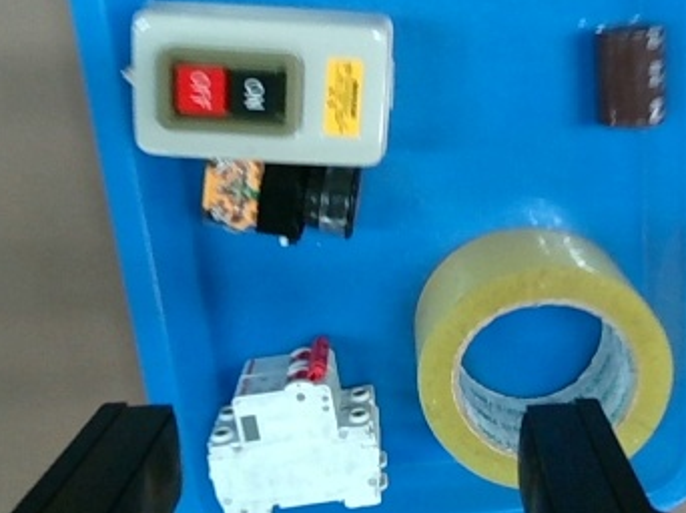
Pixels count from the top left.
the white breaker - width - 78 mm.
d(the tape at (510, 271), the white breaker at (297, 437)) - 126 mm.
